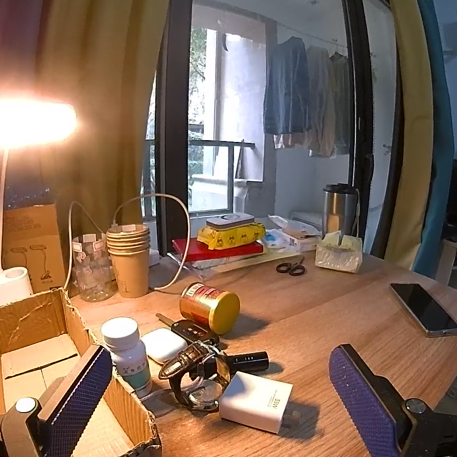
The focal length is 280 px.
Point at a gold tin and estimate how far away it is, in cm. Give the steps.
Position in the image: (209, 307)
Endpoints: (181, 295), (236, 319)
Apparent size = sqrt((236 - 181)^2 + (319 - 295)^2) = 60 px
True size ≈ 8.1 cm
Depth = focal length * true size / apparent size = 280 * 8.1 / 60 = 37.8 cm
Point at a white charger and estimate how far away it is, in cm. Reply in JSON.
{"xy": [255, 401], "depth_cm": 22.2}
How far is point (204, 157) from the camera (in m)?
2.514
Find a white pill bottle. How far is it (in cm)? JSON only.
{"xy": [126, 353], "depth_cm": 23.4}
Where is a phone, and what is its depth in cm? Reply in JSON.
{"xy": [423, 308], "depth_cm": 37.5}
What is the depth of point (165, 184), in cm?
69.3
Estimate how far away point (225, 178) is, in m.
2.555
